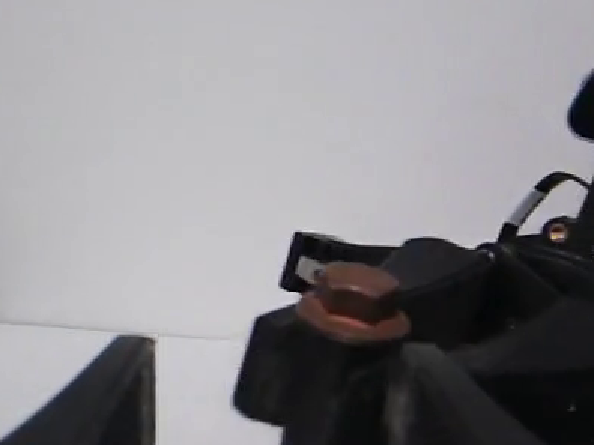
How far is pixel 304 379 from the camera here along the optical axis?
0.451 feet

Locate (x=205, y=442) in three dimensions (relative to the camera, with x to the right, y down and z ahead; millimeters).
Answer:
(-71, 170, 576)

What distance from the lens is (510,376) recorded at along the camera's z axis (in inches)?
5.79

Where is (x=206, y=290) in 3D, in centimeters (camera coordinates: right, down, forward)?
(-9.3, 7.0, 75.9)

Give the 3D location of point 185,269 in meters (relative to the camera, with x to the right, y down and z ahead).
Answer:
(-0.114, 0.049, 0.754)

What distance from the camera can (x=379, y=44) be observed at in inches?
25.30

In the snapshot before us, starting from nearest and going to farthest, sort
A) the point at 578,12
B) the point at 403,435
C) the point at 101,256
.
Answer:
the point at 403,435
the point at 578,12
the point at 101,256

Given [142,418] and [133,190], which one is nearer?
[142,418]

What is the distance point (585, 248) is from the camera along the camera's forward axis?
19.2 centimetres

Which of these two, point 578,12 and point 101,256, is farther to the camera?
point 101,256

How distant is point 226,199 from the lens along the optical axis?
718 mm

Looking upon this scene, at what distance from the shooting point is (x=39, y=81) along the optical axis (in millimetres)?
699

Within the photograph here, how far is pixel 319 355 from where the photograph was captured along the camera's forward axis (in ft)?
0.442

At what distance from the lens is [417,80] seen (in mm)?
651

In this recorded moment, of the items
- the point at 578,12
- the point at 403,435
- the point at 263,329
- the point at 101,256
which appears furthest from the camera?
the point at 101,256

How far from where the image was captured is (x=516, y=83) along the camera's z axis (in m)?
0.640

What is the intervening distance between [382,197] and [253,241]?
0.441 feet

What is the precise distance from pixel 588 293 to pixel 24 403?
0.560 metres

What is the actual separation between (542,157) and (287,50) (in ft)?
0.790

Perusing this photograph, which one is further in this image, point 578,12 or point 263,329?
point 578,12

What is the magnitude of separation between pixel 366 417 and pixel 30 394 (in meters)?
0.584

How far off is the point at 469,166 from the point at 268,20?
221 millimetres
